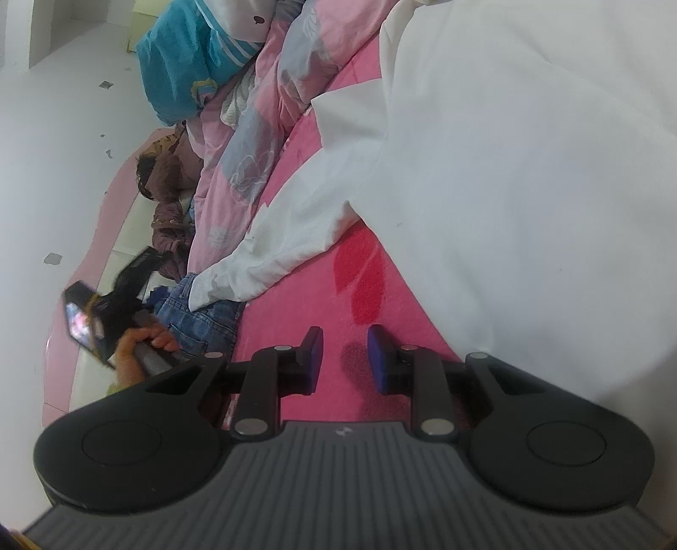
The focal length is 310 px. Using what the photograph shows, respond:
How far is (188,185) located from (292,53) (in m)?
0.729

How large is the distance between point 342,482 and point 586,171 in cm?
10.5

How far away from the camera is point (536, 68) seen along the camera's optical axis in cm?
9.6

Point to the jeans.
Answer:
(199, 313)

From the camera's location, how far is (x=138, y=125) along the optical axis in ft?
4.425

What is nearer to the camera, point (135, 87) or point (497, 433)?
point (497, 433)

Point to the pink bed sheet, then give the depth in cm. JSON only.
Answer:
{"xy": [296, 322], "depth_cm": 26.0}

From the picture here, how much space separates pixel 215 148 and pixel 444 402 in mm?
804

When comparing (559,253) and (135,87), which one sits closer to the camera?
(559,253)

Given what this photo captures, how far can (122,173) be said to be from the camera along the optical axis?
47.57 inches

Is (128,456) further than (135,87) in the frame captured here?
No

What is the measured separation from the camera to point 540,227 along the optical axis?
89 mm

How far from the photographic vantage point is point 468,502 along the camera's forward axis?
0.124 ft

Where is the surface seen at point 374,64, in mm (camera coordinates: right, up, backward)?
(30, 209, -276)

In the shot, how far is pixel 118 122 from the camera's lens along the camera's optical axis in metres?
1.293

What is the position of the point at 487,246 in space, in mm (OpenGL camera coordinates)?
(53, 8, -110)

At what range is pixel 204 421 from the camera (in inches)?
2.26

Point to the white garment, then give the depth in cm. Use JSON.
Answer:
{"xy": [529, 212], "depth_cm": 9.5}

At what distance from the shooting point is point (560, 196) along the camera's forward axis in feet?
0.272

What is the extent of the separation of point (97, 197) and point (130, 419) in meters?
1.572
